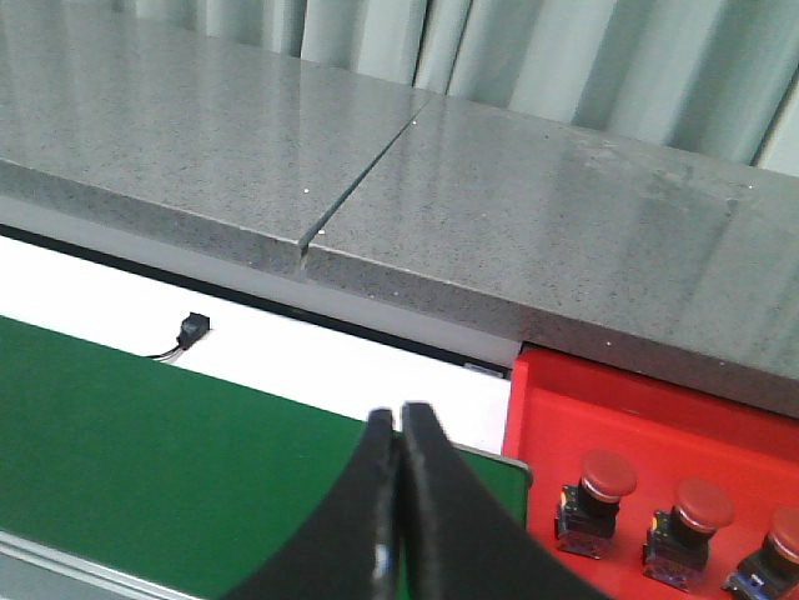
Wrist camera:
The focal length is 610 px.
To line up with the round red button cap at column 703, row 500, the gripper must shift right.
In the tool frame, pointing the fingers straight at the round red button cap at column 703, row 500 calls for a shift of 19.8 cm to the right and 20.5 cm down.
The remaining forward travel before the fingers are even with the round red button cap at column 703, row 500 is 23.6 cm.
